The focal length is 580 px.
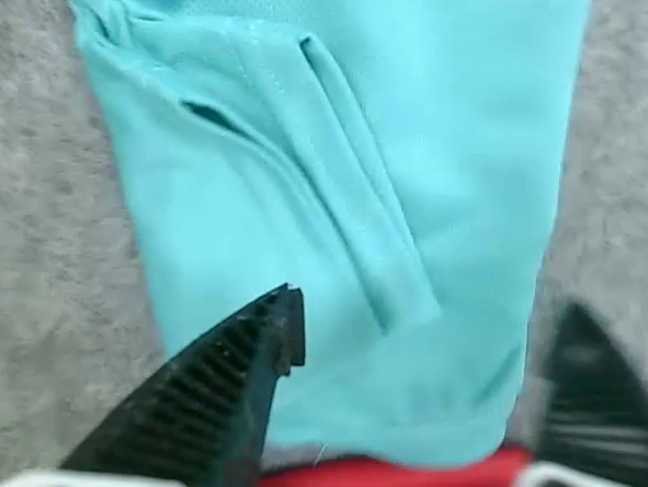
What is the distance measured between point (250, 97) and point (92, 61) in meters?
0.045

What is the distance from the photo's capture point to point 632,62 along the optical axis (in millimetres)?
169

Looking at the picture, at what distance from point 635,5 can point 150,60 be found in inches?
5.49

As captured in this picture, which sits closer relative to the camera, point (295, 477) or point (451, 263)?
point (451, 263)

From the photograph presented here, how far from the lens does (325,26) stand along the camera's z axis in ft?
0.529

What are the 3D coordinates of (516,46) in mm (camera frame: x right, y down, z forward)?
(56, -57, 165)

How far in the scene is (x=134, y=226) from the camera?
192mm

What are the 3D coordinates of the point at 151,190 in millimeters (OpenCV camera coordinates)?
(-54, -17, 182)

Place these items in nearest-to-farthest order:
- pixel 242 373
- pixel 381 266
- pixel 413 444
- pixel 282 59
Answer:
1. pixel 242 373
2. pixel 282 59
3. pixel 381 266
4. pixel 413 444

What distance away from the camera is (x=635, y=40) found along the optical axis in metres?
0.166

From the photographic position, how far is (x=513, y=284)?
7.66 inches

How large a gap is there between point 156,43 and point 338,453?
0.170m

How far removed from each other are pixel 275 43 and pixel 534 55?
7.5cm

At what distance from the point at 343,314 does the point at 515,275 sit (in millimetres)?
59

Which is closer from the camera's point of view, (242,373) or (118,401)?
(242,373)

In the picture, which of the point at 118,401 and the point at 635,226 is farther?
the point at 118,401

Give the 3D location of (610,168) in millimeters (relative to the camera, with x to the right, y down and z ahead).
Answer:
(93, -24, 185)

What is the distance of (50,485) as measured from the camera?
0.077m

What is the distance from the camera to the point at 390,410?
217 mm

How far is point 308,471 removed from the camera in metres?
0.236

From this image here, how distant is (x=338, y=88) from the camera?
16.7cm

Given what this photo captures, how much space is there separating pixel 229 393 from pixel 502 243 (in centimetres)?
12.0

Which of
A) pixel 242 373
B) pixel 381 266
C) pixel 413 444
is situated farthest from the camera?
pixel 413 444
